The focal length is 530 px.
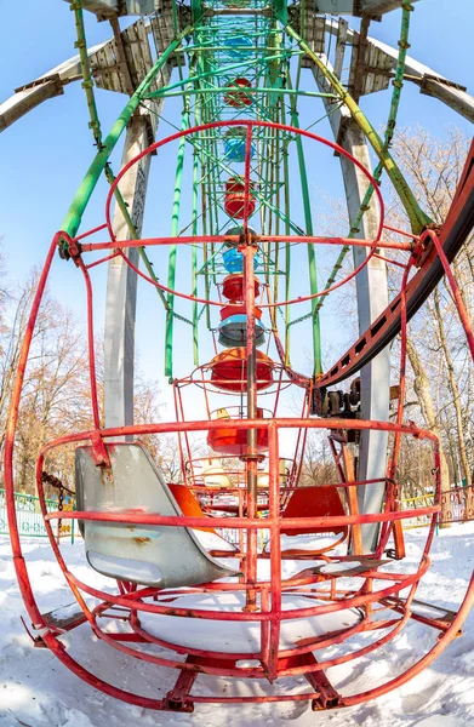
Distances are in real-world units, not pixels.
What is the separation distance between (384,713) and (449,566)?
14.8 ft

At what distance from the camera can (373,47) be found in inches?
324

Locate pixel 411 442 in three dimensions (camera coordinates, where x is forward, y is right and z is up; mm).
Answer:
(35250, 11557, -5257)

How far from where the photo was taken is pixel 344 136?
9023 mm

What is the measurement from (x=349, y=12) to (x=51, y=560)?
335 inches

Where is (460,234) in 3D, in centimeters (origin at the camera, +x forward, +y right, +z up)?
(318, 133, 77)

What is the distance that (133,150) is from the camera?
28.3ft

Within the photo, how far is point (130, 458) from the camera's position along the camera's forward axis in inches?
88.7

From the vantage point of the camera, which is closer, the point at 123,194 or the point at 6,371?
the point at 123,194

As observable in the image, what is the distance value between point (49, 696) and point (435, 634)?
2.29 m

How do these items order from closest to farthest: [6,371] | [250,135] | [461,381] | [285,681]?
[250,135]
[285,681]
[461,381]
[6,371]

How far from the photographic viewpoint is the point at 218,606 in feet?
13.1

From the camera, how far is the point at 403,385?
2992 millimetres

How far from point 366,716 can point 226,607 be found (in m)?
1.61

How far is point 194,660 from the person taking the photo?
110 inches

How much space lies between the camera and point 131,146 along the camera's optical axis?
8734mm

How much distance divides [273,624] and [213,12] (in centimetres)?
997

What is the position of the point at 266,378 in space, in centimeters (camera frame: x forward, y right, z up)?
(833, 46, -24)

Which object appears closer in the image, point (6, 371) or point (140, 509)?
point (140, 509)

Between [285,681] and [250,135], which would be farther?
[285,681]

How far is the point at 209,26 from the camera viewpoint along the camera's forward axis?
9.20 m

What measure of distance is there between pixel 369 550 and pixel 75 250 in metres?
6.05

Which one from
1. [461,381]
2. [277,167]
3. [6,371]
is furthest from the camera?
[6,371]
